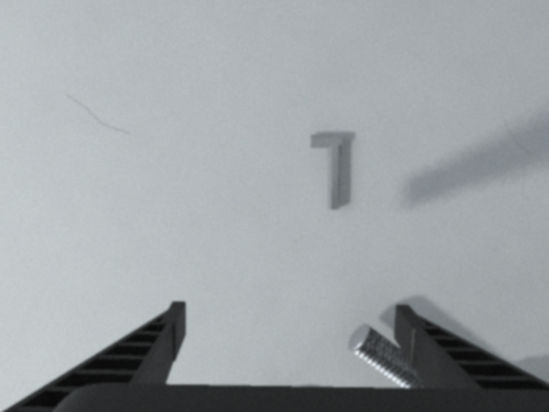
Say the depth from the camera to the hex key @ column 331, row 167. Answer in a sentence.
The distance from the camera to the hex key @ column 331, row 167 is 9.3 inches.

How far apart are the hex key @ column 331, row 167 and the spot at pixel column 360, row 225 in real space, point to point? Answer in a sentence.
Taking depth into account, the hex key @ column 331, row 167 and the spot at pixel column 360, row 225 are 1.4 inches apart.

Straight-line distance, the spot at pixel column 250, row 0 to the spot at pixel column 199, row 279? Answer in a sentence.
The 3D distance between the spot at pixel column 250, row 0 and the spot at pixel column 199, row 279 comes to 5.5 inches.

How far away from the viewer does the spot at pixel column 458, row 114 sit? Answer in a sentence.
The camera is separated from the spot at pixel column 458, row 114 by 9.4 inches.

